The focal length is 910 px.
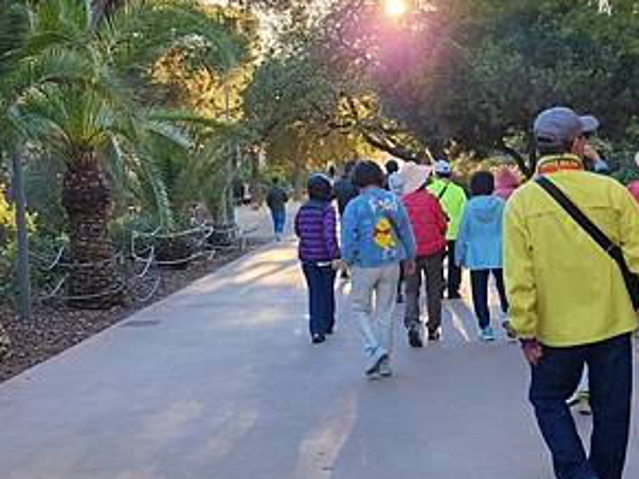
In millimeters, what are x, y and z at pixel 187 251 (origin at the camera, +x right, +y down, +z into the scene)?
(-2576, 214, 18006)

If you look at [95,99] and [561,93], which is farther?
[561,93]

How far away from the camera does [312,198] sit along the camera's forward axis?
907cm

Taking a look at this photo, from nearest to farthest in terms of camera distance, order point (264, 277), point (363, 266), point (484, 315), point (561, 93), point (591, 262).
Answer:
point (591, 262) → point (363, 266) → point (484, 315) → point (264, 277) → point (561, 93)

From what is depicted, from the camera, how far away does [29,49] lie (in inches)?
326

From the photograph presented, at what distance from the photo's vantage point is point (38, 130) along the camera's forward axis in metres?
10.6

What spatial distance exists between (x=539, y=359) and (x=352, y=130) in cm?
2934

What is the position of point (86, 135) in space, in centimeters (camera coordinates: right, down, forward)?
(-299, -135, 1172)

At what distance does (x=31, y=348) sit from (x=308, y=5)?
19.5m

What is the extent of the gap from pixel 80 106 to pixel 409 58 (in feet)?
43.1

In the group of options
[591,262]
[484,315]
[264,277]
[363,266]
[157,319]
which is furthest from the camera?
[264,277]

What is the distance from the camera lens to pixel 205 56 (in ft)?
46.5

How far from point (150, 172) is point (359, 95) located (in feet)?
60.7

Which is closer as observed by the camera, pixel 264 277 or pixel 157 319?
pixel 157 319

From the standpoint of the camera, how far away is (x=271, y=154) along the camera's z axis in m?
33.9

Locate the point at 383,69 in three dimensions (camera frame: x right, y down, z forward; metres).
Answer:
(1.73, -4.63, 24.43)

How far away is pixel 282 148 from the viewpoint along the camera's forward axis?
108ft

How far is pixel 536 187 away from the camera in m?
3.84

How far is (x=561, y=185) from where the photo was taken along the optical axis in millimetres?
3835

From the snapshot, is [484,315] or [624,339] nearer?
[624,339]

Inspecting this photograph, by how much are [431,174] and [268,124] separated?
2016cm

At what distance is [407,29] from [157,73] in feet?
21.7

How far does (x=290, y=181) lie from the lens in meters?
60.7
